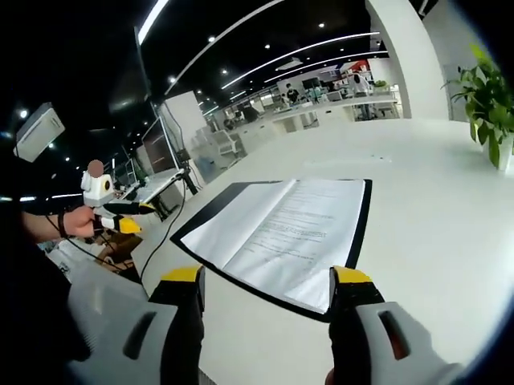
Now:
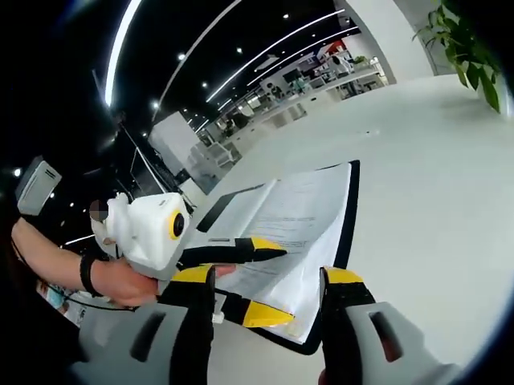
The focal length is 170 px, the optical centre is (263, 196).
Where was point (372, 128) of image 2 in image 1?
[385, 155]
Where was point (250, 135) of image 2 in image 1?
[259, 132]
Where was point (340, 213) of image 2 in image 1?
[354, 221]
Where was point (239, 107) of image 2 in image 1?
[251, 101]
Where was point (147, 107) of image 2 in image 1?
[164, 80]
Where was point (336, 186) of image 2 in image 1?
[351, 196]
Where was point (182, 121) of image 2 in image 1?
[194, 102]
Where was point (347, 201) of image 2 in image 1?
[359, 212]
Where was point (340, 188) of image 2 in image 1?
[355, 198]
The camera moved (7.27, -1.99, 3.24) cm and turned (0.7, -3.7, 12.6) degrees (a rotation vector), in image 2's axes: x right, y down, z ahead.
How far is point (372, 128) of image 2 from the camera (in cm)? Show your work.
In image 1: (385, 155)
Lens distortion: too large to triangulate
Estimated depth ~ 35.0 cm
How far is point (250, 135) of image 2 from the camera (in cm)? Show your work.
In image 1: (259, 132)
Lens distortion: small
Corrected for the turn = (259, 132) rotated by (-0.7, 3.7, -12.6) degrees = (256, 136)
Shift in x = 256 - 250 = 6 px, too small to triangulate
Estimated depth ~ 268.7 cm
